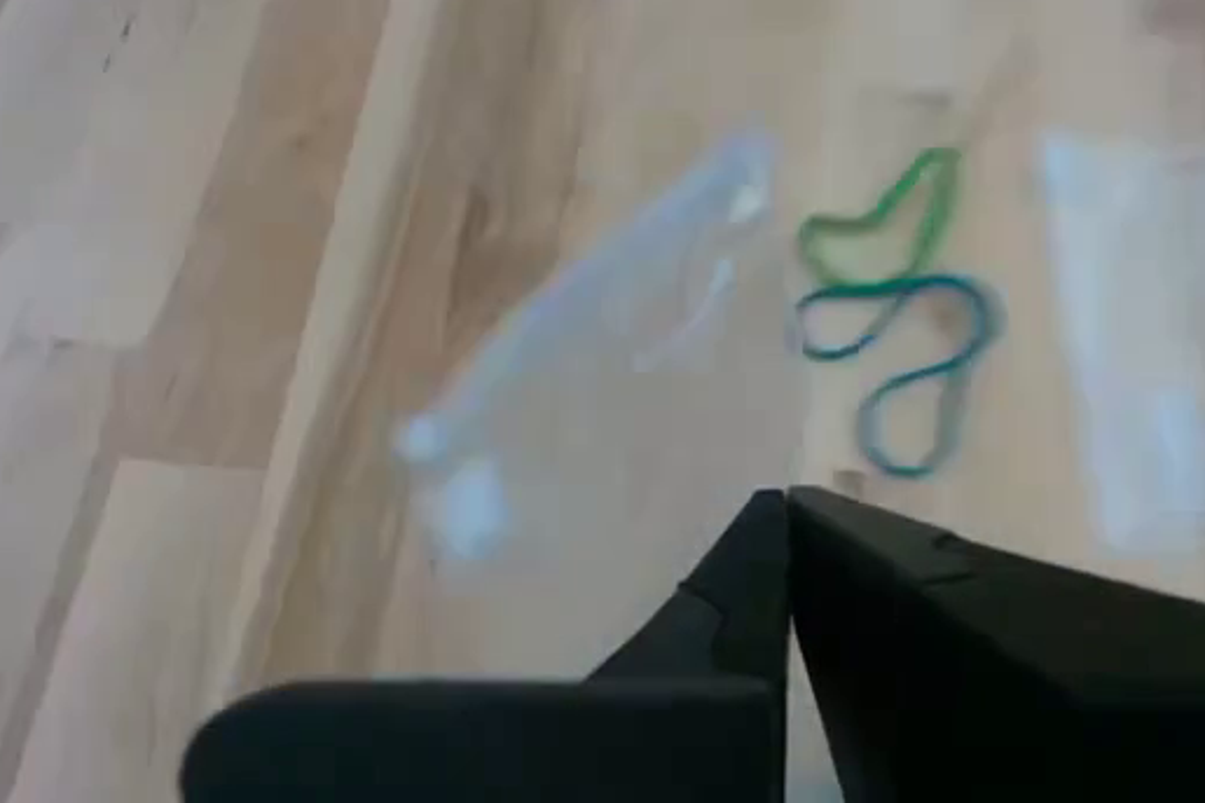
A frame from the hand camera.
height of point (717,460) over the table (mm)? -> roughly 0 mm
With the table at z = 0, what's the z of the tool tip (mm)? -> roughly 136 mm
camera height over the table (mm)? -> roughly 244 mm
